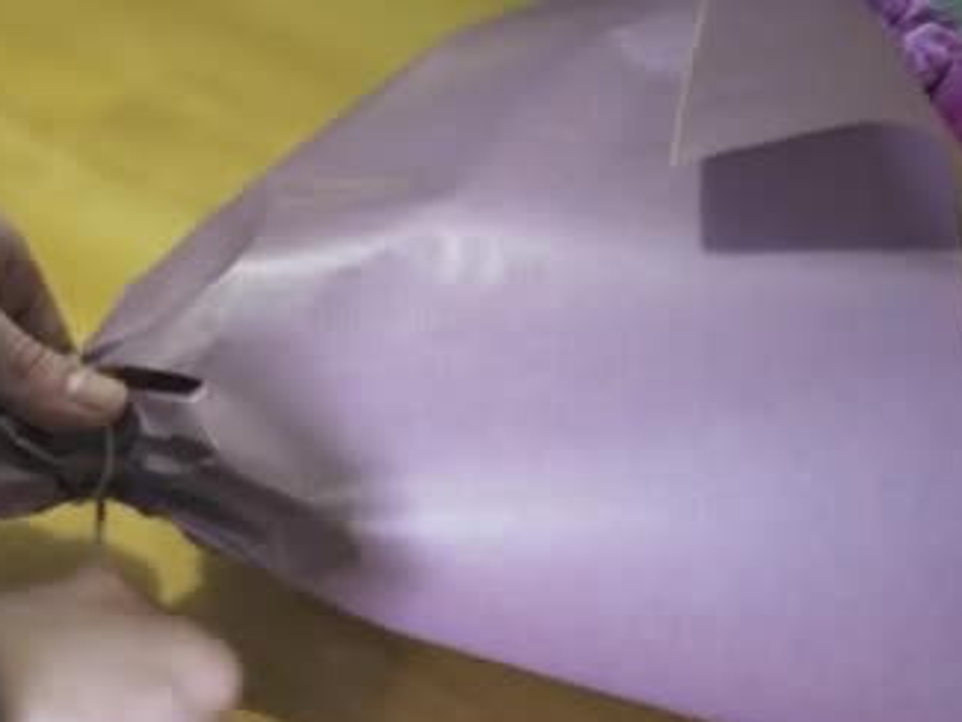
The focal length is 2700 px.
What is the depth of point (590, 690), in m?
0.826
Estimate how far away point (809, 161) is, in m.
0.773
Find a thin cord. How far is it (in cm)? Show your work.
Position in the image: (105, 489)
Opposite edges: (96, 551), (111, 427)
Size in pixels = √((111 − 96)² + (551 − 427)²) = 125 px
Actual size ≈ 3.7 cm
Distance = focal length × actual size / size in pixels = 2700 × 3.7 / 125 = 79.9 cm
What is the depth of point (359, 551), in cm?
79.2
